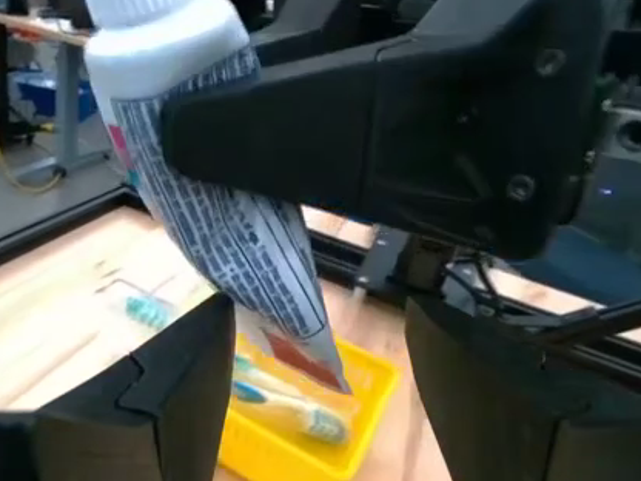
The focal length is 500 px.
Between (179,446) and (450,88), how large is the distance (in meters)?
0.079

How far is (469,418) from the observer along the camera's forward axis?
0.082m

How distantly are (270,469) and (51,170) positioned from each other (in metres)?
2.667

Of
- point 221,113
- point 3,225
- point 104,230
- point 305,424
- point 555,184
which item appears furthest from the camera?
point 3,225

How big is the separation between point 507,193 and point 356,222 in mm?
593

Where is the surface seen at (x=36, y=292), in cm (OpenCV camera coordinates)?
(-24.7, 4.5, 41.3)

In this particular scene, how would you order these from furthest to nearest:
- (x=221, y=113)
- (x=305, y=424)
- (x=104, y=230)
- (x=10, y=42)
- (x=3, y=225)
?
(x=10, y=42), (x=3, y=225), (x=104, y=230), (x=305, y=424), (x=221, y=113)

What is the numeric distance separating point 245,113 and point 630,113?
75 mm

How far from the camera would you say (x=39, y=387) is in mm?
327

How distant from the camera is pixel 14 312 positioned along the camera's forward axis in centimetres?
38.5

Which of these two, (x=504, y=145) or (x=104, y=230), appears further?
(x=104, y=230)

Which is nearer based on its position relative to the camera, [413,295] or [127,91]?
[127,91]

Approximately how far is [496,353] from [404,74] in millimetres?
49

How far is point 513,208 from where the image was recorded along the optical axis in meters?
0.106

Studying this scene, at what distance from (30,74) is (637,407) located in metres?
3.375

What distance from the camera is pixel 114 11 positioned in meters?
0.077

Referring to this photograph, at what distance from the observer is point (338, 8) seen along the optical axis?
0.399ft

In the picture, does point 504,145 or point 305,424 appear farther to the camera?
point 305,424

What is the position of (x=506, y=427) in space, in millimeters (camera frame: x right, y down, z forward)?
(25, 26, 71)

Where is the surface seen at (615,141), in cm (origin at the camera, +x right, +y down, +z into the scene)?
(5.8, -2.0, 10.3)

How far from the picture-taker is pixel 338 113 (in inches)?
3.34

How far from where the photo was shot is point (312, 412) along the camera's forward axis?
1.122 ft

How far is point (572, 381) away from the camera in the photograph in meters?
0.069
